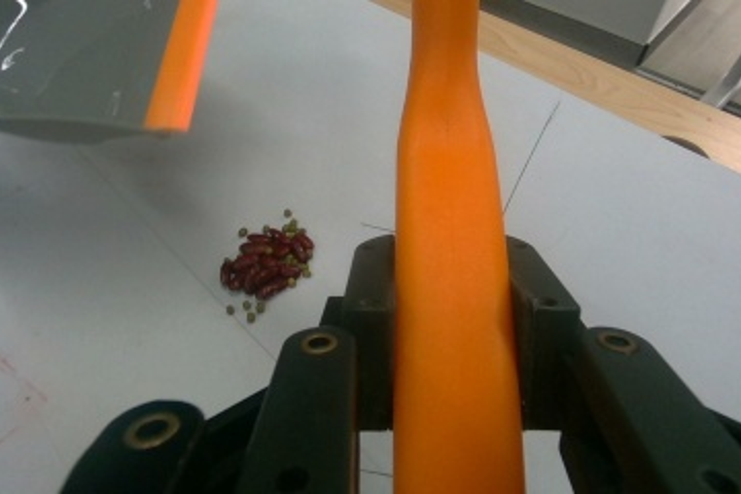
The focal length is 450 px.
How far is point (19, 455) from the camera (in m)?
0.19
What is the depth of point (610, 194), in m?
0.29
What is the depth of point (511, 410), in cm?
7.6
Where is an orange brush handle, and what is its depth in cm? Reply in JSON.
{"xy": [457, 427], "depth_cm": 7.4}
